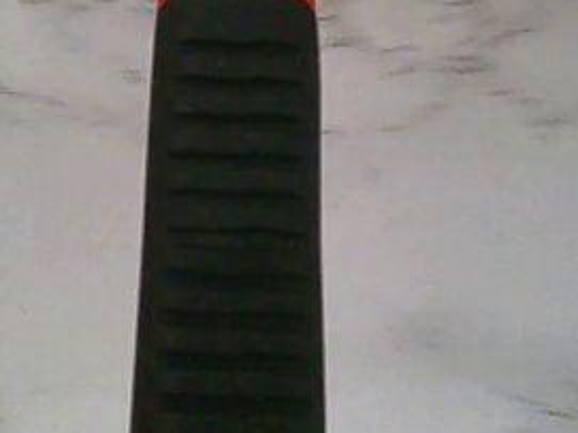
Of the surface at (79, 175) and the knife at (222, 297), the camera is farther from the surface at (79, 175).
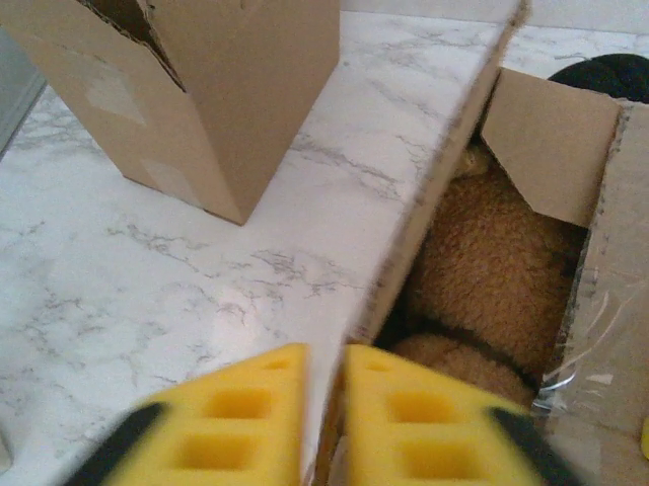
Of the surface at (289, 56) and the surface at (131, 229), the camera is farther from the surface at (131, 229).
